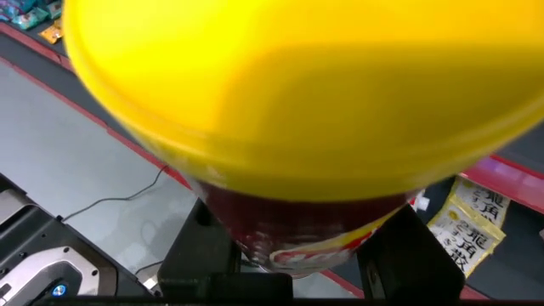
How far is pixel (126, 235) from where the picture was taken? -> 123.6 centimeters.
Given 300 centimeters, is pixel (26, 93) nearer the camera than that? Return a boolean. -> True
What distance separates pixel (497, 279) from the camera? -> 62.9 centimeters.
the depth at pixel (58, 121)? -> 151.0 centimeters.
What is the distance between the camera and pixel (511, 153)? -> 31.5 centimeters.
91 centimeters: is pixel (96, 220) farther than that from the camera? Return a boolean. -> True
